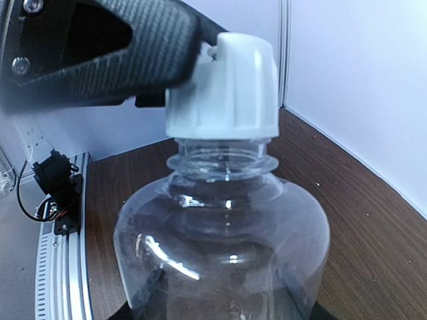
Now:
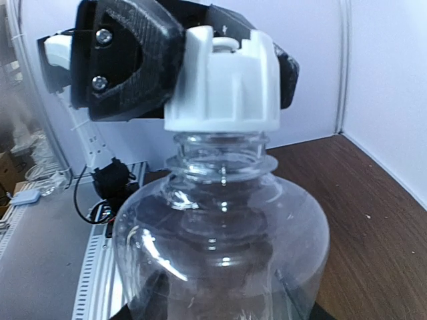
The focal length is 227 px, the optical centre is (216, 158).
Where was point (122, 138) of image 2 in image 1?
[62, 130]
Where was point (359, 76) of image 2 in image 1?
[299, 51]
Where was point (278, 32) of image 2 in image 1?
[216, 10]
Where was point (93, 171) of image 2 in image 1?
[32, 166]
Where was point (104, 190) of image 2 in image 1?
[45, 184]
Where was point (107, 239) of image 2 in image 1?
[56, 236]
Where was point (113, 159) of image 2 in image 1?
[52, 151]
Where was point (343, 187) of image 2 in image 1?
[289, 157]
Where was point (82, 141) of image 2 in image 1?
[20, 134]
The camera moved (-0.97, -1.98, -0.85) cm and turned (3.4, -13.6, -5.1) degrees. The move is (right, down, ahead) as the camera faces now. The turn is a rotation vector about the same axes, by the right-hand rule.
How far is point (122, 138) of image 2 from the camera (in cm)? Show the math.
Match in image 1: (62, 130)
Lens distortion: too large to triangulate
Estimated depth ≈ 68.2 cm
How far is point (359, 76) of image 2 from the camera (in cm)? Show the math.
Match in image 1: (299, 51)
Lens distortion: too large to triangulate
Estimated depth ≈ 60.7 cm
